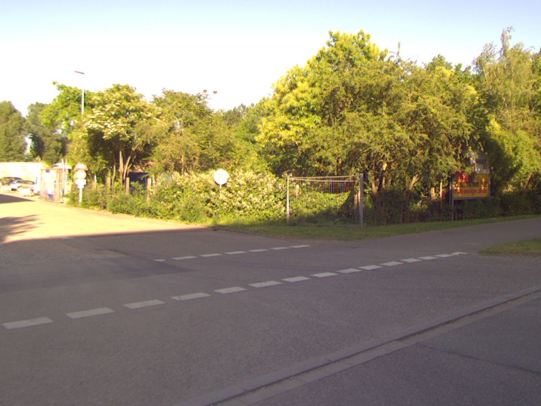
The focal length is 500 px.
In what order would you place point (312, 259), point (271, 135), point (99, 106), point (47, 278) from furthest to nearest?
point (99, 106), point (271, 135), point (312, 259), point (47, 278)

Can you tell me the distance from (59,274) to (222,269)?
2697 millimetres

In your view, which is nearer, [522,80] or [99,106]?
[99,106]

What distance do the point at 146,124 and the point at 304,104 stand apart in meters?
8.00

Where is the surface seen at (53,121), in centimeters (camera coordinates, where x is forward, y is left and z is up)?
(3709, 1611, 588)

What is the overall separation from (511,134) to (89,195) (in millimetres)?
24793

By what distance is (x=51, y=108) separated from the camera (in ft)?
117

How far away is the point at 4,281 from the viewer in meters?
7.51

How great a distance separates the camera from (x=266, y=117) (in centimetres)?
2635

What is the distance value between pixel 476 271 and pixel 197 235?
8077 millimetres

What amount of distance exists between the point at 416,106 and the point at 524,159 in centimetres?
1163

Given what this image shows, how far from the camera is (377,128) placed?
19763mm

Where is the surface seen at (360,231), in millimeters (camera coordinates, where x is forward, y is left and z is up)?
(15788, -2811, -854)

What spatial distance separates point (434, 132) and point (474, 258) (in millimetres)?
11220

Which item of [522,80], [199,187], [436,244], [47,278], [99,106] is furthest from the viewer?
[522,80]

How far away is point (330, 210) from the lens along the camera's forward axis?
2095 centimetres

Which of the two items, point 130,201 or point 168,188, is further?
point 130,201

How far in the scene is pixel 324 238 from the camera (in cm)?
1427

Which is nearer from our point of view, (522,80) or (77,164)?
(77,164)

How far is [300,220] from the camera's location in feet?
65.4

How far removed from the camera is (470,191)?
27127 millimetres

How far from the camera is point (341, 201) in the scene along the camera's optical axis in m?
21.9

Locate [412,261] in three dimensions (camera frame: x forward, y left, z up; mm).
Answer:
(10214, -2868, -1127)
